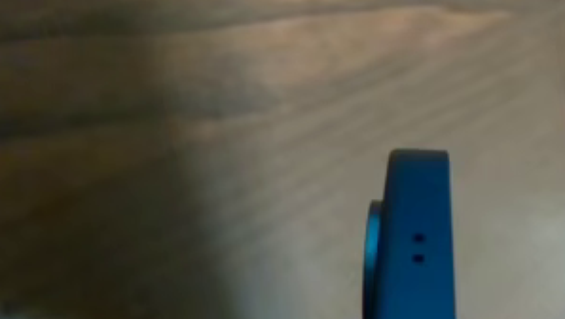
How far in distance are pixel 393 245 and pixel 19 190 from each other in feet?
0.254

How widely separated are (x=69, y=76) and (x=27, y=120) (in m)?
0.011

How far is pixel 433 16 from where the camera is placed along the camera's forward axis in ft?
0.591

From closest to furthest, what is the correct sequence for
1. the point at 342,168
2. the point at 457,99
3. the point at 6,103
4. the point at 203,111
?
the point at 6,103, the point at 203,111, the point at 342,168, the point at 457,99

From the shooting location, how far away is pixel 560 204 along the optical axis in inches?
8.70

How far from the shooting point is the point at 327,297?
0.545 ft

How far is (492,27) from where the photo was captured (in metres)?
0.195

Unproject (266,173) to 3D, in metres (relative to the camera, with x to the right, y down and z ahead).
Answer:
(-0.003, 0.003, 0.154)

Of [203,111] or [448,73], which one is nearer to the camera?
[203,111]

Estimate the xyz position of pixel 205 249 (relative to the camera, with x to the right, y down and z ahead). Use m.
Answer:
(-0.017, 0.020, 0.147)

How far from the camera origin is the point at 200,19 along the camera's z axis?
143 millimetres

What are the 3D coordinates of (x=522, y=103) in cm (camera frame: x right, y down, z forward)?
(8.4, -2.0, 20.5)

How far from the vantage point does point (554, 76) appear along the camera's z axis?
21.4 centimetres

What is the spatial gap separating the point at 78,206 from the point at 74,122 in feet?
0.054

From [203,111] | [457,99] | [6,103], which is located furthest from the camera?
[457,99]

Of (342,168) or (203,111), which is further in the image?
(342,168)

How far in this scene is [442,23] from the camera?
0.598 ft

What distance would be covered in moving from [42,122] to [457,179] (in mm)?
118

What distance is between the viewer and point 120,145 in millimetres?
136

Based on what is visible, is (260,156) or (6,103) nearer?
(6,103)

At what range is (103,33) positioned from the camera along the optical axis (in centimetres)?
13.3

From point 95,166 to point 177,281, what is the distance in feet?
0.102

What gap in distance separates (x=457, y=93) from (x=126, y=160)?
10.2 cm
